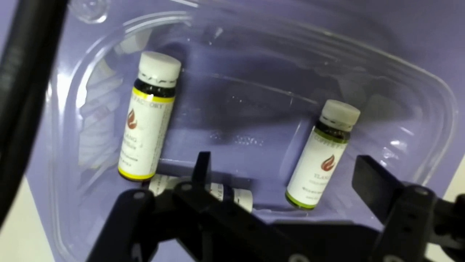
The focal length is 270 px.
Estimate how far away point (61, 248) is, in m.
0.217
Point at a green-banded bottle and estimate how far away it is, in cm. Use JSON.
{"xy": [319, 160], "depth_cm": 17.6}
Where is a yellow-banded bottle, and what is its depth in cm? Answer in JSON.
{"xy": [147, 127], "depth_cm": 15.8}
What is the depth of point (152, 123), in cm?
15.8
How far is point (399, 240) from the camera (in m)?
0.078
